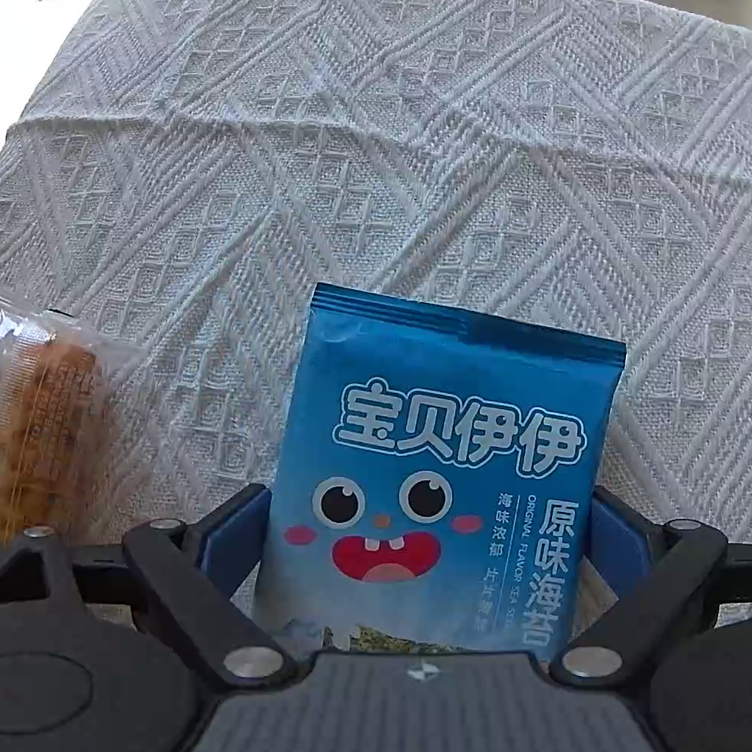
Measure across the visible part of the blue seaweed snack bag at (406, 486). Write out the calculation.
Actual span ~ 6.6 cm
Edges: (279, 461), (587, 524)
Span in the image = sqrt((587 - 279)**2 + (524 - 461)**2) = 314 px
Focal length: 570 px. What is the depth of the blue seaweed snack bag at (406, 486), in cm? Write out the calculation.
Depth = focal length * actual span / span in the image = 570 * 6.6 / 314 = 12.0 cm
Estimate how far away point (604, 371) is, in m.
0.117
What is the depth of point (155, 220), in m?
0.177
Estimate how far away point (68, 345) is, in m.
0.147
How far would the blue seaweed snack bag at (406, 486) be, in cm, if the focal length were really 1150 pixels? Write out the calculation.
Depth = focal length * actual span / span in the image = 1150 * 6.6 / 314 = 24.2 cm
